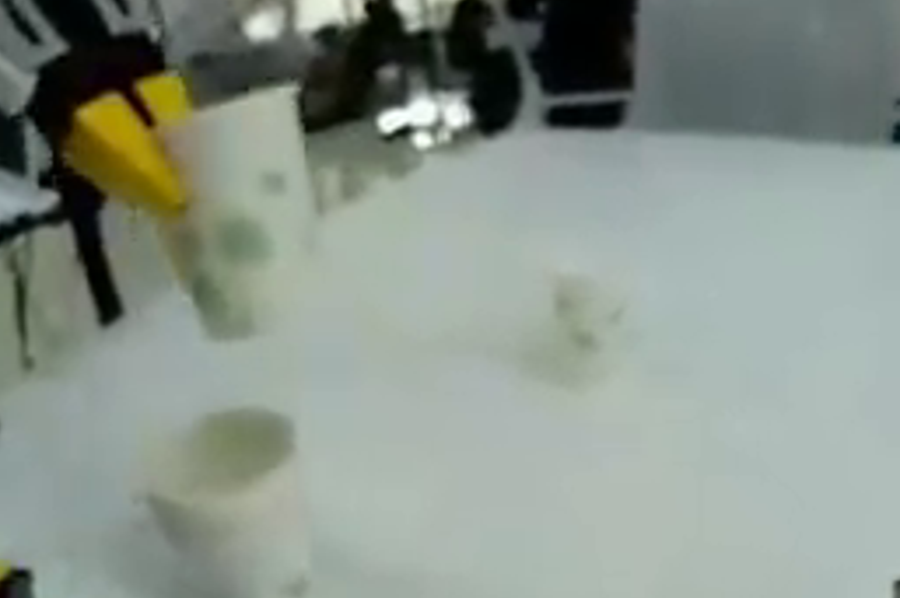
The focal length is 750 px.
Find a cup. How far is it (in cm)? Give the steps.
Pixel: (243, 243)
Endpoints: (166, 229), (314, 201)
Apparent size = sqrt((314 - 166)**2 + (229 - 201)**2) = 151 px
Physical size ~ 5.6 cm
Depth = focal length * physical size / apparent size = 750 * 5.6 / 151 = 27.8 cm
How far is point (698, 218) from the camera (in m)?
0.801
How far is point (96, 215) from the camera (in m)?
0.839
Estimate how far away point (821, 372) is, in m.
0.476
